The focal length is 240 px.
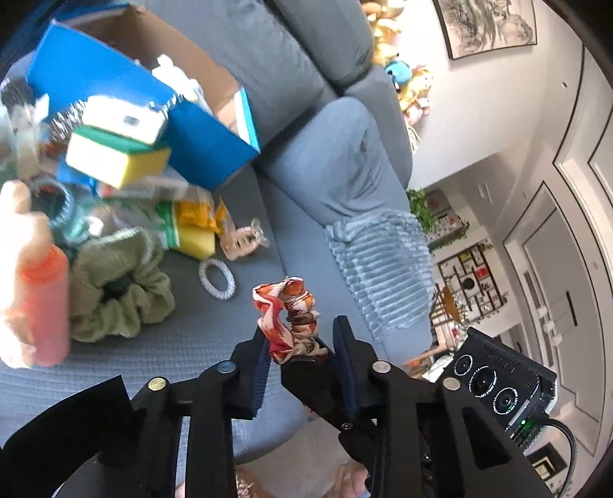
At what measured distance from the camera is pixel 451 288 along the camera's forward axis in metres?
3.617

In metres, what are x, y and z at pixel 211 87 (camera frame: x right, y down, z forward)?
(-0.172, -0.324, 0.330)

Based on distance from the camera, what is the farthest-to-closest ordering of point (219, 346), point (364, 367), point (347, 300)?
point (347, 300), point (219, 346), point (364, 367)

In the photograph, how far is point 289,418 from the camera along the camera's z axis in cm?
28.1

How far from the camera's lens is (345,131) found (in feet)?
1.723

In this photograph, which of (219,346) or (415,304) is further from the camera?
(415,304)

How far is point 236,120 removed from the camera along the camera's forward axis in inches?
12.52

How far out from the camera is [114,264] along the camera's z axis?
0.402 feet

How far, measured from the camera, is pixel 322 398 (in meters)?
0.087

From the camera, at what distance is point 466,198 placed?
349.6 centimetres

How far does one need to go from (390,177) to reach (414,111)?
378 millimetres

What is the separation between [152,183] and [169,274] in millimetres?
95

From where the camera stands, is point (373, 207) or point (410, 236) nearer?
point (373, 207)

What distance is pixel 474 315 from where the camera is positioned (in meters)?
3.296

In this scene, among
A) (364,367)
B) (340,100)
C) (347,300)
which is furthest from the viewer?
(347,300)

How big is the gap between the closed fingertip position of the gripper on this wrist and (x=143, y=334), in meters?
0.143

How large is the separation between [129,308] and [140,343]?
4.1 centimetres

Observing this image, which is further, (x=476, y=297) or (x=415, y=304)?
(x=476, y=297)

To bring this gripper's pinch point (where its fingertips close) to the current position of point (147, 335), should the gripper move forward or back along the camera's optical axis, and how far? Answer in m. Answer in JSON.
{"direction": "forward", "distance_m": 0.035}

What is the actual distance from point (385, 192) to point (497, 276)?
3935mm

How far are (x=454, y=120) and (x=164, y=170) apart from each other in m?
1.467

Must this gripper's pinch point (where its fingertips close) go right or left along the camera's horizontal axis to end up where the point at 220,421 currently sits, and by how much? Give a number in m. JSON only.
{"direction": "left", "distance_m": 0.023}

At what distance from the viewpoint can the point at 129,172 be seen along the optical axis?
0.125 meters

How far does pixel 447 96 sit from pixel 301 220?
1040 mm

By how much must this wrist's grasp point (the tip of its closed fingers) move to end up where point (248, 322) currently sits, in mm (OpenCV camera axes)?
(-71, 43, 163)

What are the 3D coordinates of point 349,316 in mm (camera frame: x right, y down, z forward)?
(130, 156, 657)

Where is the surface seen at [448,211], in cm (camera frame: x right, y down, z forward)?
(248.3, -86.2, 347.1)
